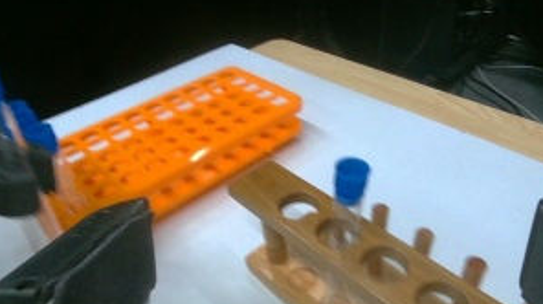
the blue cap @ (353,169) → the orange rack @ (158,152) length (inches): 8
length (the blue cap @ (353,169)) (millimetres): 22
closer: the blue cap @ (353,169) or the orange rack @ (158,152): blue cap
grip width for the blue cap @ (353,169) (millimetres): 14
